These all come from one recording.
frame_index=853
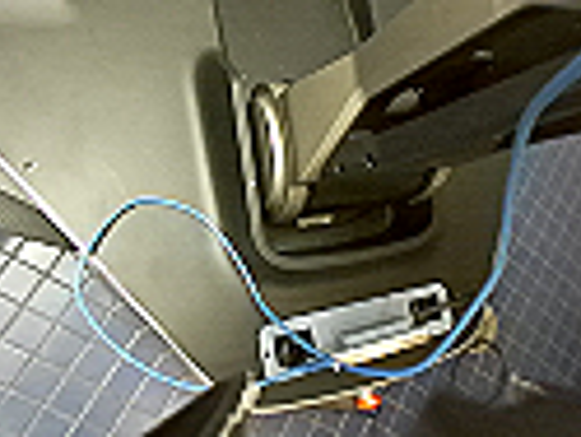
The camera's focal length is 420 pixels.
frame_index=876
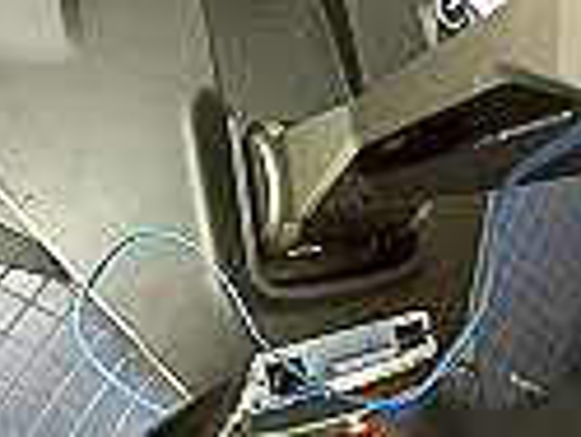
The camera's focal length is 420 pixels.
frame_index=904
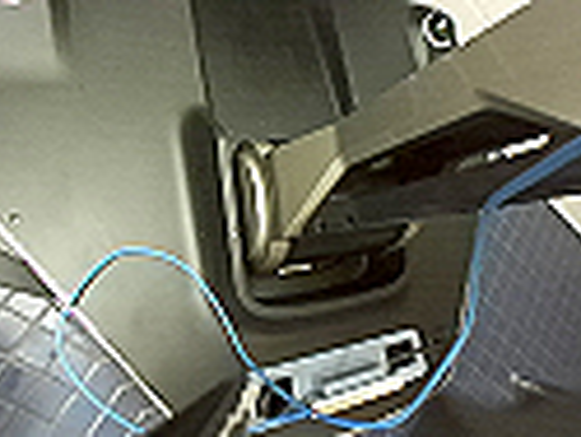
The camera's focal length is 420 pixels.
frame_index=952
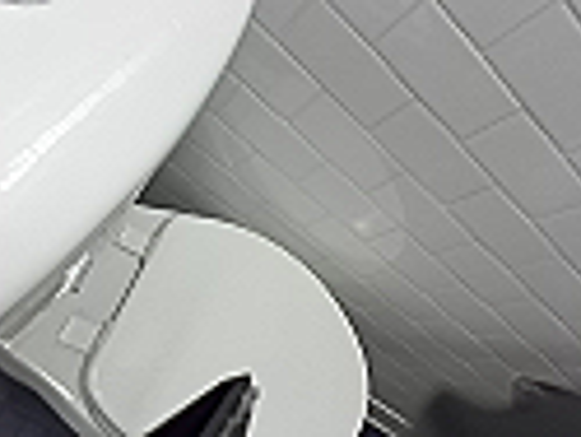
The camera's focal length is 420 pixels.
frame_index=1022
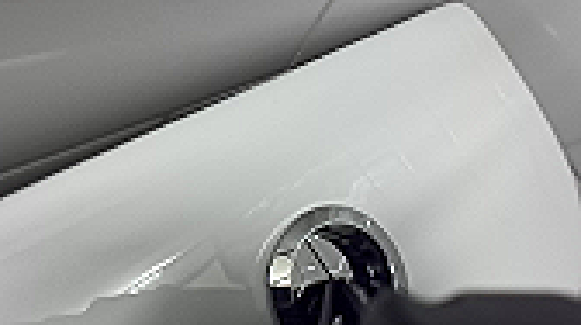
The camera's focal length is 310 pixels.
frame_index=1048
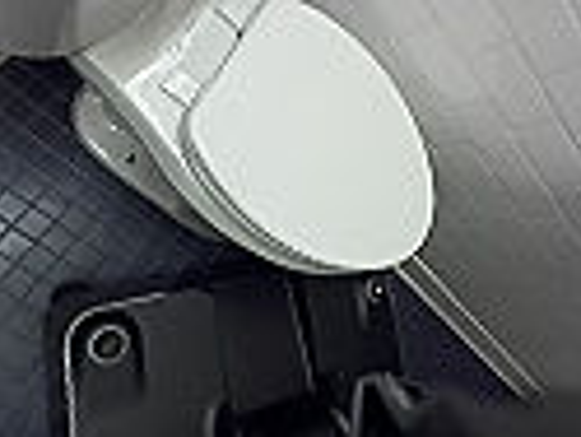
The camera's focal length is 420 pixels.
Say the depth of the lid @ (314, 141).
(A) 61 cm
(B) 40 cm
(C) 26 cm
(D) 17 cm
A

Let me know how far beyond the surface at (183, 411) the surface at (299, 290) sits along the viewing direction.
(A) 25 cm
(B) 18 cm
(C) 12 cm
B

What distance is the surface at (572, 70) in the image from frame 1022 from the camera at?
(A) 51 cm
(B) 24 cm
B

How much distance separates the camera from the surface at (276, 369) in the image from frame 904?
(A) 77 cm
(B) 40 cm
B

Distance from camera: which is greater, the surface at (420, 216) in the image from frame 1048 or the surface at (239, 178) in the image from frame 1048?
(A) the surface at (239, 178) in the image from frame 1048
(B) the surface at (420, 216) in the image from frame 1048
B

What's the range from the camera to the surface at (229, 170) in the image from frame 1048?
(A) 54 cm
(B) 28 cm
A

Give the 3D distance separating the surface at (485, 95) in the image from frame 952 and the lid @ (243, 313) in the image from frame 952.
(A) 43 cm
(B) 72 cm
A

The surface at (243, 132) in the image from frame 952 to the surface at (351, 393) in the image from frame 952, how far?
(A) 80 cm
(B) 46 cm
B

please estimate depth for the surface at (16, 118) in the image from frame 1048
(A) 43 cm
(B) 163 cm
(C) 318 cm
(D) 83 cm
D

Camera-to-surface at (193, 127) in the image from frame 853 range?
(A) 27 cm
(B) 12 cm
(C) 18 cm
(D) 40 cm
D

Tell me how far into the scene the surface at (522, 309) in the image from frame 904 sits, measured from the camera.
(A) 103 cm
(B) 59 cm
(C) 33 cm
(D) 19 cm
A

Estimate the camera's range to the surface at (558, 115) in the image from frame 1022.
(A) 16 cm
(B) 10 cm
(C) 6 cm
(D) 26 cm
D

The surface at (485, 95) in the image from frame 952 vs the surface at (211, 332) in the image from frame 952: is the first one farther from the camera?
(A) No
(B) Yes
A

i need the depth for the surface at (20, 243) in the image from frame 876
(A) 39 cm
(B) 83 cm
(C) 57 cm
A

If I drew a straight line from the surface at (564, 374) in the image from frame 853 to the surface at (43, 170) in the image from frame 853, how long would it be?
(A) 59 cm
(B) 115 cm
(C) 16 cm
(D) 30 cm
B

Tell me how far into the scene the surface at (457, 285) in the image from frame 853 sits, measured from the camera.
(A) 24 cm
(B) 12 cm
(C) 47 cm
C

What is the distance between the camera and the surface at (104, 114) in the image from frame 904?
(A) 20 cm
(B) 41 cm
B

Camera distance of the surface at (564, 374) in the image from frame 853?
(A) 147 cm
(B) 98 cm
B

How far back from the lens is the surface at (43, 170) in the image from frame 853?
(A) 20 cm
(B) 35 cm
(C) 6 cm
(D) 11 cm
B

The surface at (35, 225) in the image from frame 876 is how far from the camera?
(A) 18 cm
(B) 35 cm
B

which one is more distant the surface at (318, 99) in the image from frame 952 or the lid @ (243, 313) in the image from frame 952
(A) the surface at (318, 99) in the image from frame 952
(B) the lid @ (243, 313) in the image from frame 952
B

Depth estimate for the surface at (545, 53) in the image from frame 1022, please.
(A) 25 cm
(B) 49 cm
A

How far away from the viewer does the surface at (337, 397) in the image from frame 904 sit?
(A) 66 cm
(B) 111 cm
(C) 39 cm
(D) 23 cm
C

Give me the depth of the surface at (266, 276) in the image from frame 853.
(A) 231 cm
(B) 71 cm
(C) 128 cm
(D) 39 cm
D

